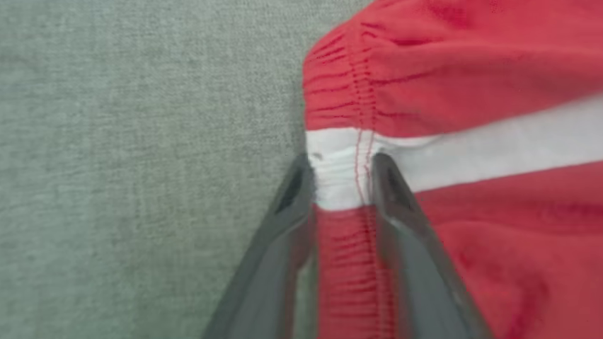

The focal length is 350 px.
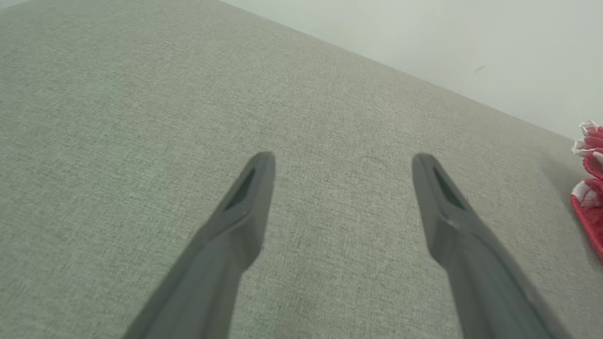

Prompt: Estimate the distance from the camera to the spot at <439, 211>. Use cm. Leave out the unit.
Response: 7.9

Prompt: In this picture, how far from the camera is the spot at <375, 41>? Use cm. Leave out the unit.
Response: 61.1

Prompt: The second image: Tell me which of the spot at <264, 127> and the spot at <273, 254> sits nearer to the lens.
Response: spot at <273, 254>

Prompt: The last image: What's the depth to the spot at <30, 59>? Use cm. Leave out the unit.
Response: 25.9

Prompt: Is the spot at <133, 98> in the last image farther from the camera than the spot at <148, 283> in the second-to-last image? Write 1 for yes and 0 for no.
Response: 1

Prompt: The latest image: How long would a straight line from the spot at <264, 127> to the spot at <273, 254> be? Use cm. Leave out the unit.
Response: 10.6

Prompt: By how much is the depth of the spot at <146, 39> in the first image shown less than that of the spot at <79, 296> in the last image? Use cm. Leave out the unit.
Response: 5.2

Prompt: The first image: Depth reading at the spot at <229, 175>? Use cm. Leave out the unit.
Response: 10.0

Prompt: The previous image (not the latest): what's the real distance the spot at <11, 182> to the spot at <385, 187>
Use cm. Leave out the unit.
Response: 9.9

